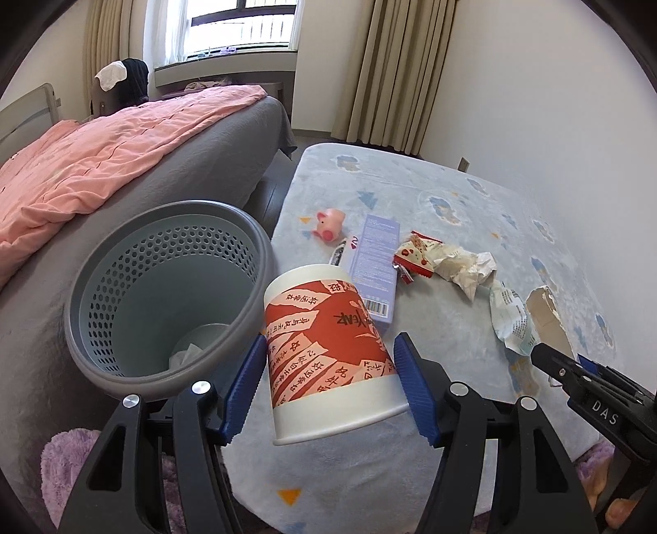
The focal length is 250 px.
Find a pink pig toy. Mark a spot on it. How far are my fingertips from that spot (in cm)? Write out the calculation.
Where the fingertips would meet: at (329, 346), depth ~ 13.1 cm
Pink pig toy: at (329, 222), depth ~ 28.5 cm
Ahead = object depth - fingertip depth = 28.5 - 13.1 = 15.4 cm
Right of the fingertips ~ 0.0 cm
Down from the fingertips ~ -10.1 cm
Total distance = sqrt(ahead**2 + right**2 + down**2) = sqrt(15.4**2 + 0.0**2 + (-10.1)**2) = 18.4 cm
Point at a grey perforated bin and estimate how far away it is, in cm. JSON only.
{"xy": [164, 295], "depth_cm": 35.6}
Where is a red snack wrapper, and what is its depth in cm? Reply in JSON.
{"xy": [414, 257], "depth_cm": 24.3}
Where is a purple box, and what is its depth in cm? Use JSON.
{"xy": [376, 263], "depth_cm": 24.2}
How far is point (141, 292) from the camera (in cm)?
31.2
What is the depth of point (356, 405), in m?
0.084
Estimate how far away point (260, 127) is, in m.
0.754
